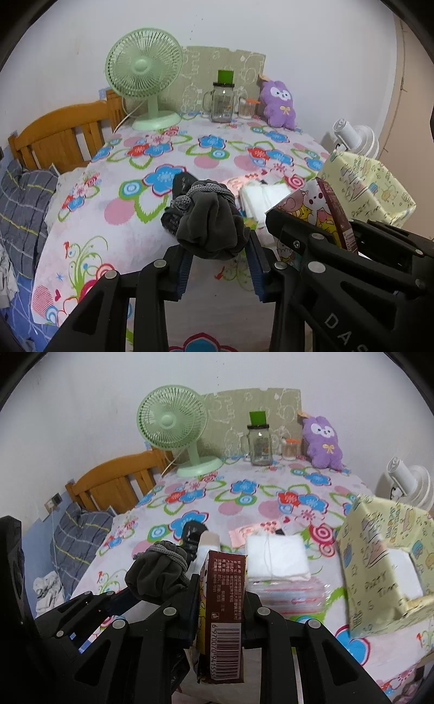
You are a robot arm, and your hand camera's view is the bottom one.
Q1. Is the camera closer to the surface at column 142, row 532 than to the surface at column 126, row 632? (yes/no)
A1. No

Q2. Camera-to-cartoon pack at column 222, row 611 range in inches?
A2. I'd say 2.9 inches.

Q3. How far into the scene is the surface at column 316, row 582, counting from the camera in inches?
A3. Its depth is about 7.0 inches.

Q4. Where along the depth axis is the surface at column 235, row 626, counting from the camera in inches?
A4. Depth: 2.7 inches.

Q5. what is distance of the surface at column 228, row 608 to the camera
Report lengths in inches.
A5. About 2.9 inches.

